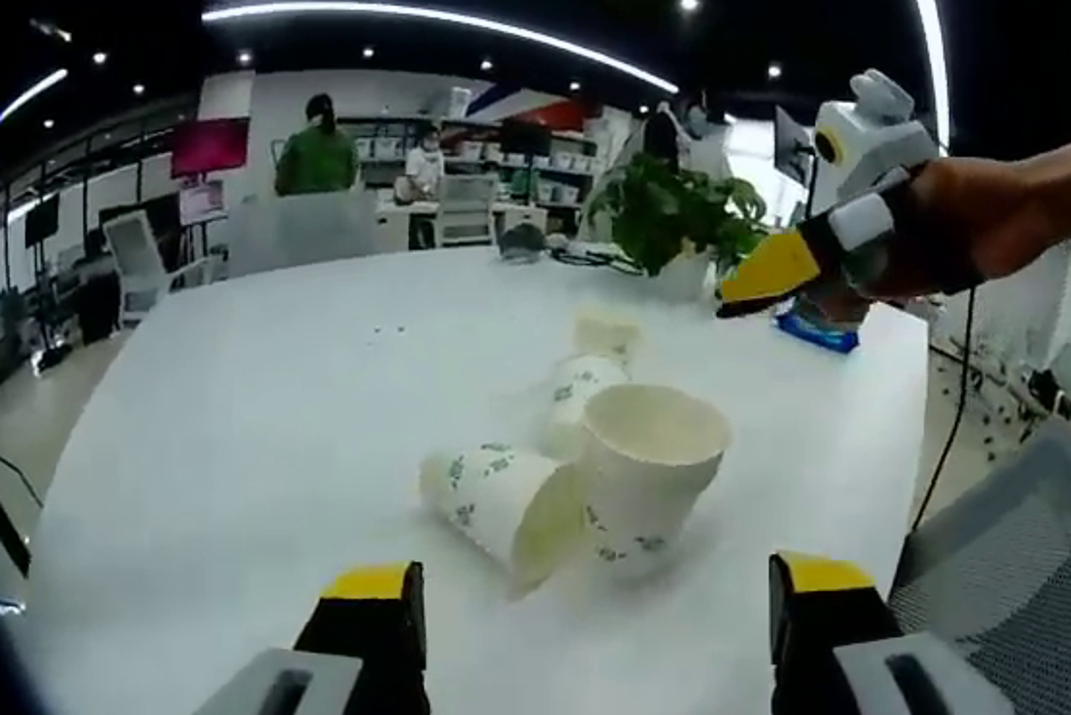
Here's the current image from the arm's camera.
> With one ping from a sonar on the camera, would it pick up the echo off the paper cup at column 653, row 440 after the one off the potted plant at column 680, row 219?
No.
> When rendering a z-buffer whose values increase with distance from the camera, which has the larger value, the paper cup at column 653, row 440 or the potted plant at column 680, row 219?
The potted plant.
